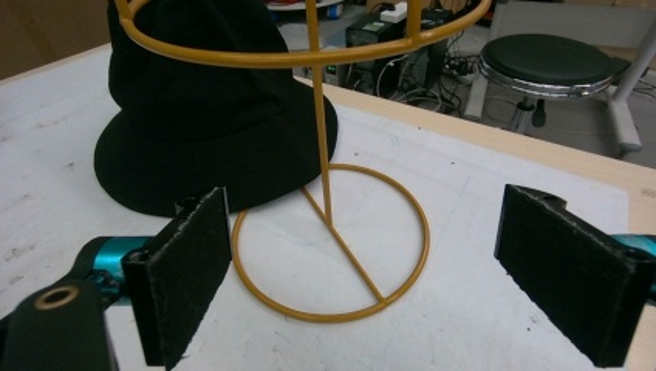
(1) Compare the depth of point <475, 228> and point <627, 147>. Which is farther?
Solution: point <627, 147>
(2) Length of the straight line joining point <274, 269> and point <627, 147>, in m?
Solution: 1.546 m
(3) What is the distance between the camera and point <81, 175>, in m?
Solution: 0.344 m
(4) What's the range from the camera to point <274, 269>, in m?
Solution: 0.250 m
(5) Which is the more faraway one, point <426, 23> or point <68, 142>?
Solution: point <426, 23>
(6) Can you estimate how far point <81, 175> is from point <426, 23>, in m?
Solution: 1.559 m
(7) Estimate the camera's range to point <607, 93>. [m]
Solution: 1.505 m
